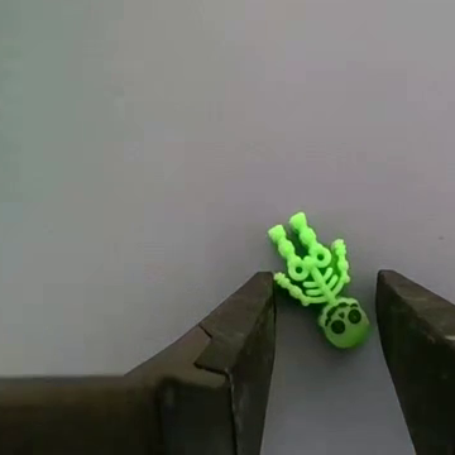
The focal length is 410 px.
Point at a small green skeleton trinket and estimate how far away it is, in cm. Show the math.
Location: (317, 277)
Edges: (295, 215), (336, 346)
Size in pixels = √((336 - 295)² + (346 - 215)²) = 137 px
Physical size ≈ 3.4 cm
Depth = focal length · physical size / size in pixels = 410 · 3.4 / 137 = 10.2 cm
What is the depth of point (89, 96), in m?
0.116
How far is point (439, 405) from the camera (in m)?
0.071
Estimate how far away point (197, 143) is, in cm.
11.4
